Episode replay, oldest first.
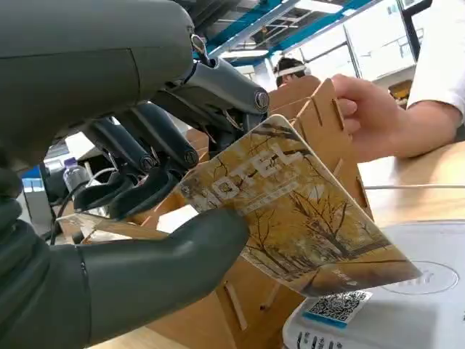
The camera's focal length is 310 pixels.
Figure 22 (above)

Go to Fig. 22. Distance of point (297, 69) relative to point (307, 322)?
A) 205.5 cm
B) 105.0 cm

A

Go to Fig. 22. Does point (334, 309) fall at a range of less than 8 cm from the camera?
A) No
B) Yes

A

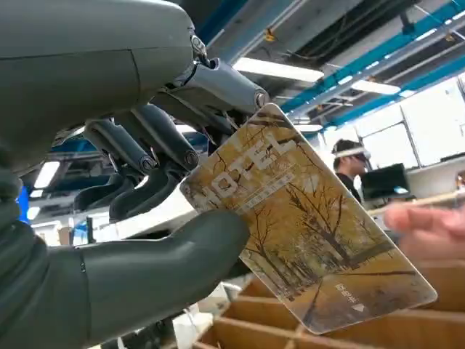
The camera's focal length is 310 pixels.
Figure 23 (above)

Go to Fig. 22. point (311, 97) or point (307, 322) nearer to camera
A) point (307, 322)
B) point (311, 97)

A

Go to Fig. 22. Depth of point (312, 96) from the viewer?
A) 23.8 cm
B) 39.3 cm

A

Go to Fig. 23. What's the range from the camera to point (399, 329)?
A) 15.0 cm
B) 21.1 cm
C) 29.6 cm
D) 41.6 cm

A

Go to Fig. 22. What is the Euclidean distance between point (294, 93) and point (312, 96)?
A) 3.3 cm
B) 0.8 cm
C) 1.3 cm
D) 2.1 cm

A

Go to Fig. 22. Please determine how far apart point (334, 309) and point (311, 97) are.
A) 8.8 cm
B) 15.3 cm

B

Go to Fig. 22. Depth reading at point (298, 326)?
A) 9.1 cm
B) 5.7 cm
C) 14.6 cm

C

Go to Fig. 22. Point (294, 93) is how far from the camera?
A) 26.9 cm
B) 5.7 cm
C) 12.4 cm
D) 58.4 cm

A

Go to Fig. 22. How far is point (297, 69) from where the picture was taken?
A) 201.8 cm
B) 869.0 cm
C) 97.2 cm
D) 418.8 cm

A

